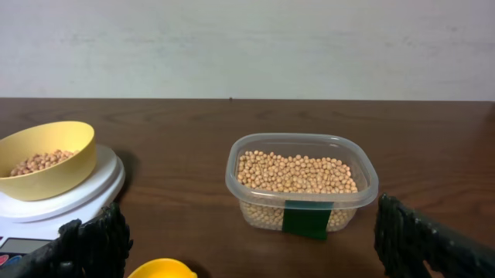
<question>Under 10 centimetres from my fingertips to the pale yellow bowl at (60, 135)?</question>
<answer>No</answer>
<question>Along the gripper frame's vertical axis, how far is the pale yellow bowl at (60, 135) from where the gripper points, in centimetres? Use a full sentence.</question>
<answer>For the arm to point straight at the pale yellow bowl at (60, 135), its up/down shift in the gripper's frame is 6.7 centimetres down.</answer>
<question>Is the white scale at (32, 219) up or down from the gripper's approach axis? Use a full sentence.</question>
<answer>To aim directly at the white scale at (32, 219), the end effector must shift, in its own frame, down.</answer>
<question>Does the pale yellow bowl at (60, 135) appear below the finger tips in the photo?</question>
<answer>No.</answer>
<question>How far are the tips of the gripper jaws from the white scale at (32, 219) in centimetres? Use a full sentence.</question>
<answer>From the fingertips, the distance to the white scale comes to 29.9 centimetres.</answer>
